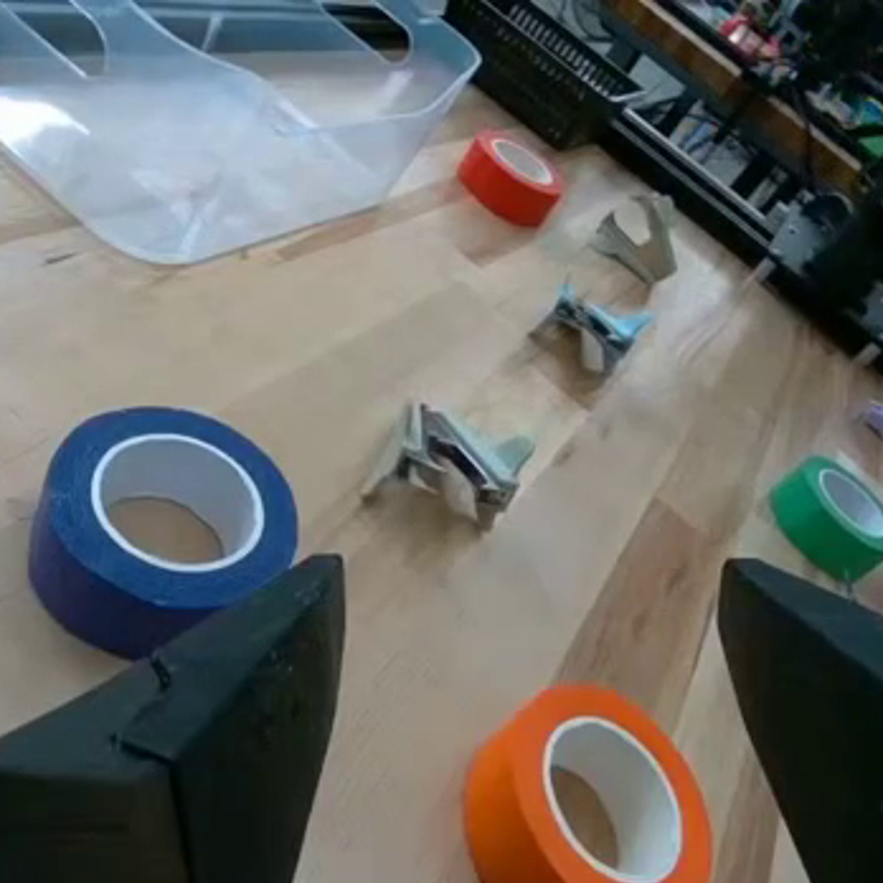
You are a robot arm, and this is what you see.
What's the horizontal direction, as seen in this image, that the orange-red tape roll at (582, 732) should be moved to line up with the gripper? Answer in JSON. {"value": "left"}
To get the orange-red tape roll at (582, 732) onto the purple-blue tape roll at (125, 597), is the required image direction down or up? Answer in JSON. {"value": "up"}
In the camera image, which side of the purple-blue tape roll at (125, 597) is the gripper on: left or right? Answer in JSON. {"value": "right"}
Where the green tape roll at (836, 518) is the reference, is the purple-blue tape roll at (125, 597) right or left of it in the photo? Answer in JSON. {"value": "left"}
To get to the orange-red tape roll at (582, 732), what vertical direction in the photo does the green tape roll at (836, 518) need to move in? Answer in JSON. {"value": "down"}
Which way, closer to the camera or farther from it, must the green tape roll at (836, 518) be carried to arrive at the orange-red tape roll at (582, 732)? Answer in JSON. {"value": "closer"}
